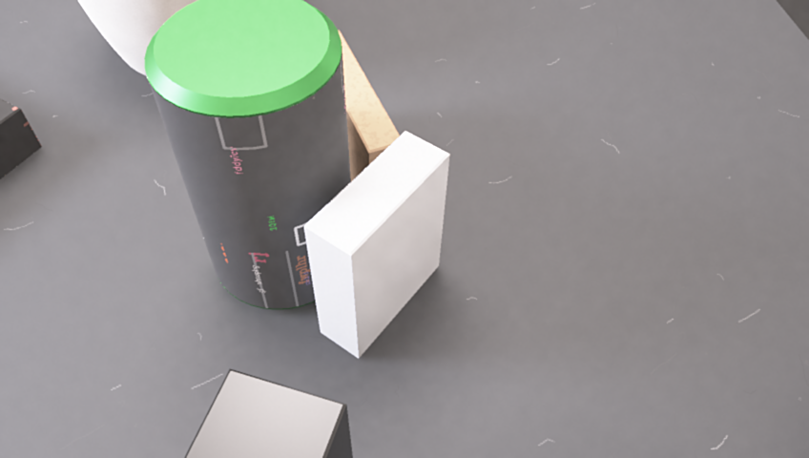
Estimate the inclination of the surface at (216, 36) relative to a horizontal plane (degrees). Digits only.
0
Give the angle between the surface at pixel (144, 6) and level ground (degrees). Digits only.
84
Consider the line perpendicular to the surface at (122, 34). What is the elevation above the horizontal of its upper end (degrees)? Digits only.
11
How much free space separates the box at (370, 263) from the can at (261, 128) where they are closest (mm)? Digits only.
8
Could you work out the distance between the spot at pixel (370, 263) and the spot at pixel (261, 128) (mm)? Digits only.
65
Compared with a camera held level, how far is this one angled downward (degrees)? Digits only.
52
